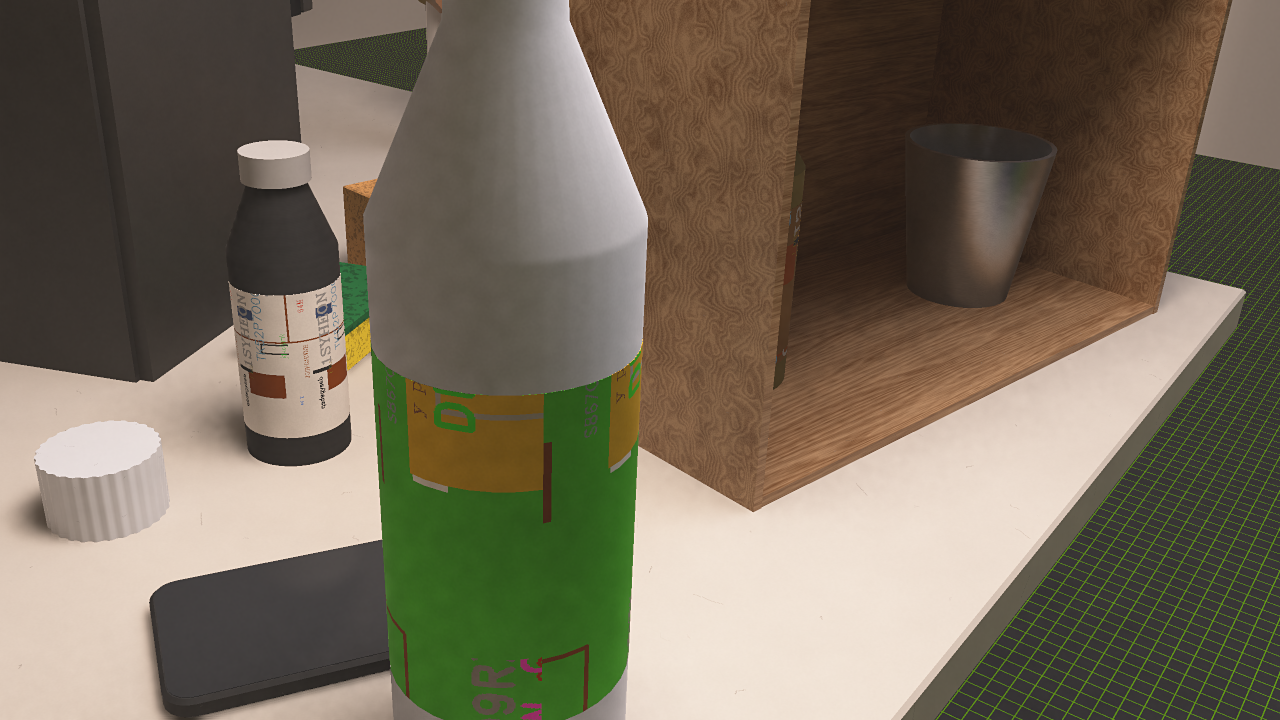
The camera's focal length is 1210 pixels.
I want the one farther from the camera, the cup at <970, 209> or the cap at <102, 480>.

The cup.

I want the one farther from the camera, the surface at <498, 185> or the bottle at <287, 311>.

The bottle at <287, 311>.

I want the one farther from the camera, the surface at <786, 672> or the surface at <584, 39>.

The surface at <584, 39>.

